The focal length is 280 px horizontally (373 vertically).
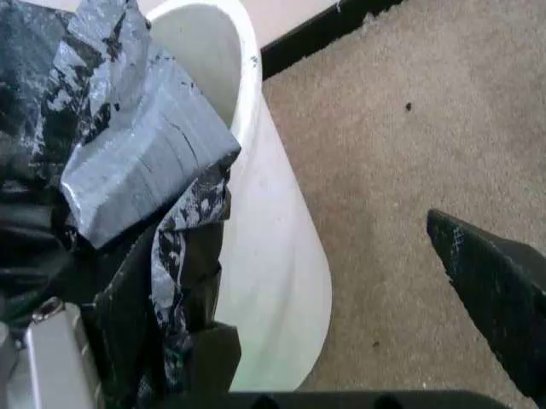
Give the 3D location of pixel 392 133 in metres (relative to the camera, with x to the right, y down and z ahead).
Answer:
(0.185, -0.081, 0.415)

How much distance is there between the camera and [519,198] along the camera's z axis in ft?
1.026

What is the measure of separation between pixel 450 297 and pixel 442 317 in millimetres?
20

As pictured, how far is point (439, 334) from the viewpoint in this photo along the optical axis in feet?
0.967

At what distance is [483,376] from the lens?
0.267 metres

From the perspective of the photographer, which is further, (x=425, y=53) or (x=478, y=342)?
(x=425, y=53)

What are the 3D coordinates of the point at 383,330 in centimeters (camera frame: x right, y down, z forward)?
(13.2, 11.0, 32.0)

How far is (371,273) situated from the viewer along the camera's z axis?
1.155ft

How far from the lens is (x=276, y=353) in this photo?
0.242m

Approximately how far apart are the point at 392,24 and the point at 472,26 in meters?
0.120

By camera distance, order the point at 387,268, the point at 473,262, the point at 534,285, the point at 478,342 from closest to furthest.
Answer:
the point at 534,285, the point at 473,262, the point at 478,342, the point at 387,268

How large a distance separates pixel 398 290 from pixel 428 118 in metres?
0.198

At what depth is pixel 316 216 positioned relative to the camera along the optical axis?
41.9 centimetres

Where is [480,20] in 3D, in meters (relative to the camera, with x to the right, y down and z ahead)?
(0.315, -0.206, 0.408)

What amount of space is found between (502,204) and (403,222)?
0.349ft

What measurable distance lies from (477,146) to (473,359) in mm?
200

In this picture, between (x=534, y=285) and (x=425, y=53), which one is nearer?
(x=534, y=285)

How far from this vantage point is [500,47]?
38.2 centimetres

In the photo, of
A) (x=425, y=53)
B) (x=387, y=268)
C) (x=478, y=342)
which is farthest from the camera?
(x=425, y=53)

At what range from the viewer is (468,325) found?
28.7 centimetres

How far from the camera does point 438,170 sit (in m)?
0.364

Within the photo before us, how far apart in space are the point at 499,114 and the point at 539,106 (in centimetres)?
3.9
